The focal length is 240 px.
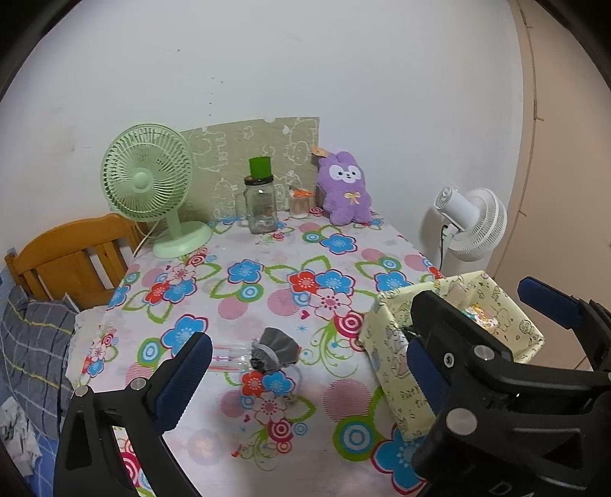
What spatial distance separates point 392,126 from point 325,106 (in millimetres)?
230

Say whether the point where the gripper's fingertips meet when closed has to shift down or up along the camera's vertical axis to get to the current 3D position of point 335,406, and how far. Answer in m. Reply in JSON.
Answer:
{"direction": "down", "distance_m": 0.127}

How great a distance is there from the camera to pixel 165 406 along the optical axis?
0.201 ft

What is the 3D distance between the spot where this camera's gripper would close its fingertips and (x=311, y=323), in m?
0.220

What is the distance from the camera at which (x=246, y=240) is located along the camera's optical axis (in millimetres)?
556

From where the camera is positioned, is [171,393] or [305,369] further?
[305,369]

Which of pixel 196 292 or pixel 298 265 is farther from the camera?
pixel 298 265

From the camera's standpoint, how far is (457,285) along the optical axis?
272 mm

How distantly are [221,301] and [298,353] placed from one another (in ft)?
0.589

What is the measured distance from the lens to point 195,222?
60.3 cm

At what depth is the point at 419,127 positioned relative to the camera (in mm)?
632

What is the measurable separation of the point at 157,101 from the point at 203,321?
0.591 m

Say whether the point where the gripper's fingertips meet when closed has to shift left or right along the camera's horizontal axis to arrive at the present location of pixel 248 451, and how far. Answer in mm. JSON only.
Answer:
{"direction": "left", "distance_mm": 64}

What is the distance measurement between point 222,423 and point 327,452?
124 mm

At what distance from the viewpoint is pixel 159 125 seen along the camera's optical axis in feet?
1.039

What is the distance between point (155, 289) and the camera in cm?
40.7

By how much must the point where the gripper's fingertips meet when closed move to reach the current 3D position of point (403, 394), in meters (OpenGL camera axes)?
(0.093, -0.089, -0.060)

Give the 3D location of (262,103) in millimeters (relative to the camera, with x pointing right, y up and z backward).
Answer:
(-121, 439, -510)

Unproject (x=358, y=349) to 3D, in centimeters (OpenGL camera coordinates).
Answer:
(7.0, -11.3, -30.5)

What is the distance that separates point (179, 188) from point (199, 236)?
0.165m

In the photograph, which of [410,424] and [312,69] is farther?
[312,69]

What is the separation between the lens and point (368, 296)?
38.8cm

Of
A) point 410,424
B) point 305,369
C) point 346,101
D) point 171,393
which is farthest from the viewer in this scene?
point 346,101

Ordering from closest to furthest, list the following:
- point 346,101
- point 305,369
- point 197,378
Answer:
point 197,378, point 305,369, point 346,101

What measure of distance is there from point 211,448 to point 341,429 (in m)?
0.148

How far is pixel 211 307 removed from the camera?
373 millimetres

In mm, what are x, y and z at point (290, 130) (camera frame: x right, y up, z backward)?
(-48, 379, -574)
